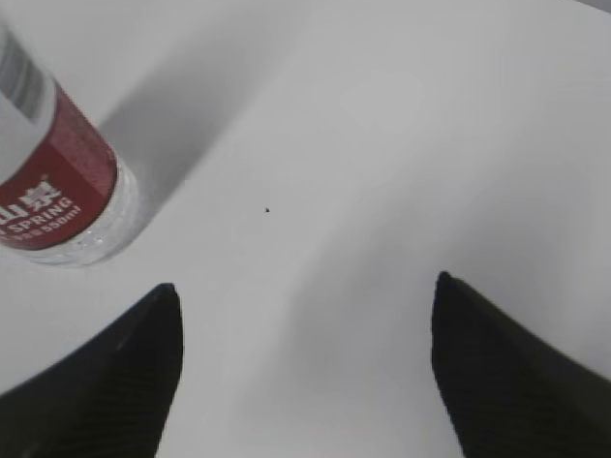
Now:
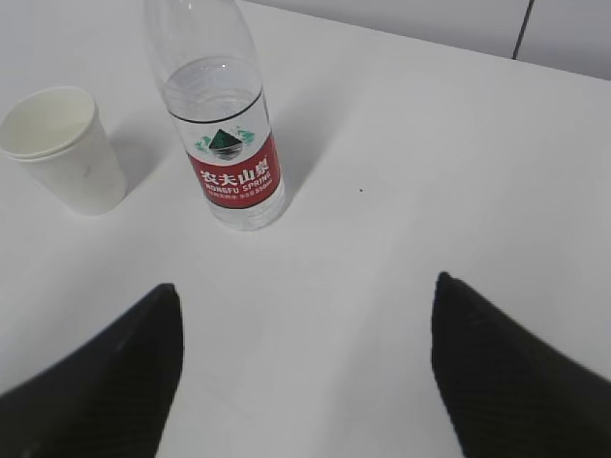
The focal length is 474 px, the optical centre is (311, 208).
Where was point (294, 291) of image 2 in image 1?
hidden
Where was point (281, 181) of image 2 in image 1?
[117, 197]
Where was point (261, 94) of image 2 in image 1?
out of view
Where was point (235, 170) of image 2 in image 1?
out of view
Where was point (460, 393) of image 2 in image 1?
on the gripper
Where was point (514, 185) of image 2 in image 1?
[517, 225]
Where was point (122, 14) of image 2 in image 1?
out of view
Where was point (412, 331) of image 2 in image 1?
out of view
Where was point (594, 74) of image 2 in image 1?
out of view
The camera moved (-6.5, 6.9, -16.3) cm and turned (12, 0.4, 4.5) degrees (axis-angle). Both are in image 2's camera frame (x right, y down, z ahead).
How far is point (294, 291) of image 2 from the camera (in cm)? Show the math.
In image 1: hidden, so can't triangulate
Depth by eye ≈ 35.4 cm
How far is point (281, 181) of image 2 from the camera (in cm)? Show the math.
In image 1: (117, 197)
Lens distortion: small
Without the rotation = (117, 197) rotated by (-12, -0.4, -4.5) degrees = (113, 313)
Parallax in x = 113 − 281 = -168 px
Pixels from centre = 113 − 311 = -198 px
Depth = (focal length × move right − pixels from centre × move ahead) ÷ parallax = (474 × (-6.5) − (-198) × (-16.3)) ÷ (-168) = (-3081 − 3227.4) ÷ (-168) = -6308.4 ÷ (-168) = 37.5 cm
